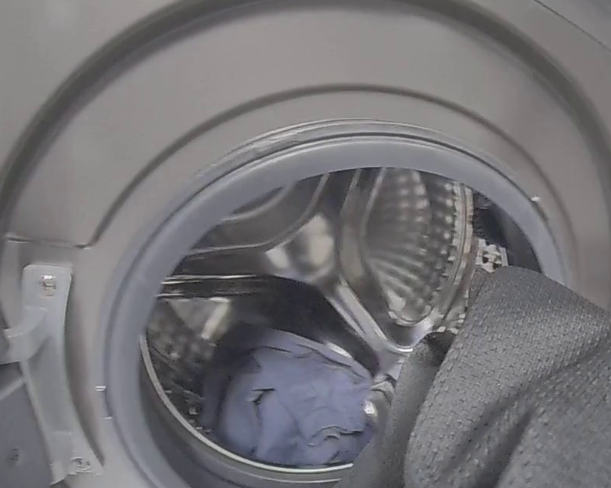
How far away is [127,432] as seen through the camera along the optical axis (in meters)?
0.221

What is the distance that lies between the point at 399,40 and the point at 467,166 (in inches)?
2.98

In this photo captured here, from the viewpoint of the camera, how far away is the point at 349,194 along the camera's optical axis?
0.495 metres

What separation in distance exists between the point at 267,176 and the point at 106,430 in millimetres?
168

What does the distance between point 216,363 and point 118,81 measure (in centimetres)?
37.6

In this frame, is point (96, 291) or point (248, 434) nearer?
point (96, 291)

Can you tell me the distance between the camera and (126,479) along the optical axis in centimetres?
23.3

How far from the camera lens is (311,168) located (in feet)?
0.642

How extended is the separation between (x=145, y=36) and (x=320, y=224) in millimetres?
347

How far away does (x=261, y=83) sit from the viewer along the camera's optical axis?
0.186m

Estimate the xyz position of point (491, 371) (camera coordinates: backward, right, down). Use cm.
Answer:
(-7.4, 3.7, 2.7)

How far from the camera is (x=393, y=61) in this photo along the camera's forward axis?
0.190 metres

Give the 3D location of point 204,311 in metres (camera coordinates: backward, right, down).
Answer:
(-0.525, -0.131, 0.082)

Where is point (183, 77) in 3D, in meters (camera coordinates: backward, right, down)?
(-0.179, -0.057, -0.072)

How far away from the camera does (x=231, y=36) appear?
176mm

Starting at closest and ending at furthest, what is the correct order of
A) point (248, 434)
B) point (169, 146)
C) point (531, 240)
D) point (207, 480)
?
point (169, 146) → point (531, 240) → point (207, 480) → point (248, 434)

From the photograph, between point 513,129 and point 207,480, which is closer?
point 513,129

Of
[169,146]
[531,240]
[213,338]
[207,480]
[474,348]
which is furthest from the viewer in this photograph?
[213,338]

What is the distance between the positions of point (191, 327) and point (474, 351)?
488 millimetres

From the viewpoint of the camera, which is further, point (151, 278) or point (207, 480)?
point (207, 480)

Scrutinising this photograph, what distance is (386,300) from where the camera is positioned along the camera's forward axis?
56.9 cm

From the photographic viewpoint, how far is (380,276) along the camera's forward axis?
0.552 m

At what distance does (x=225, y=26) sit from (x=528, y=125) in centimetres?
17.1
